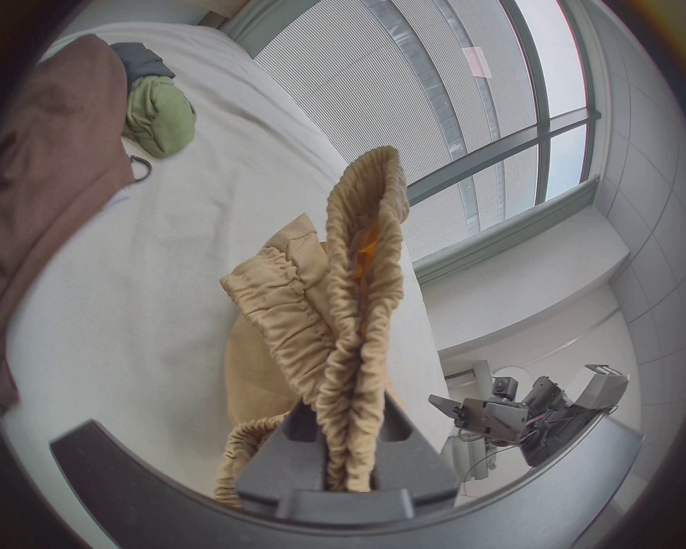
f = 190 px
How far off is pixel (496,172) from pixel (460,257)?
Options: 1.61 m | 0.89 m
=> 0.89 m
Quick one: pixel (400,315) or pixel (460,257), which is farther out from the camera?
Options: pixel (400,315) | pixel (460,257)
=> pixel (460,257)
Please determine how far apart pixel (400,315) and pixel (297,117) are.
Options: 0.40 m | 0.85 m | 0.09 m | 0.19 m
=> 0.85 m
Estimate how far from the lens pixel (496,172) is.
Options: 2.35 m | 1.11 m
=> 1.11 m
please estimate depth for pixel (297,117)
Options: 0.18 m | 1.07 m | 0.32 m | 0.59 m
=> 0.59 m
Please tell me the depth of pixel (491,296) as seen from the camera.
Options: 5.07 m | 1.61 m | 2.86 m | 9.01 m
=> 1.61 m
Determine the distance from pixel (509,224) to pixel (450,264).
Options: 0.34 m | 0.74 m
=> 0.74 m
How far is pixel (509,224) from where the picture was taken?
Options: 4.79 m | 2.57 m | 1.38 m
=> 1.38 m
